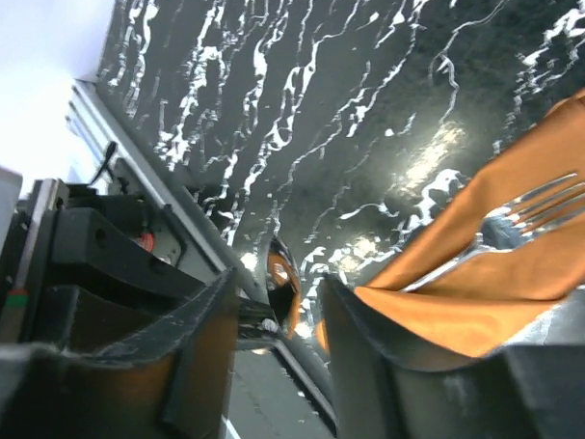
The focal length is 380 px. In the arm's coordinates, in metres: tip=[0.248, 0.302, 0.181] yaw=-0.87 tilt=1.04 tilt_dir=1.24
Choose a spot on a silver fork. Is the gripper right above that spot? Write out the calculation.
Silver fork: at (537, 208)
Spot straight below the gripper: (419, 250)
Gap right in the image ≈ 0.069 m
Gap up in the image ≈ 0.029 m
Image right, in the arm's axes = (cos(yaw), sin(yaw)) = (cos(-0.87), sin(-0.87)) = (0.645, -0.764)
Image up, in the arm's axes = (-sin(yaw), cos(yaw)) = (0.764, 0.645)
Move = gap right × image right + gap up × image up = 0.069 × (0.645, -0.764) + 0.029 × (0.764, 0.645) = (0.067, -0.034) m
Target = tip + move = (0.248, 0.302) + (0.067, -0.034) = (0.315, 0.268) m
Distance to move = √(0.067² + (-0.034)²) = 0.075 m
Lined up (within 0.02 m)? 0.075 ≥ 0.02, so no
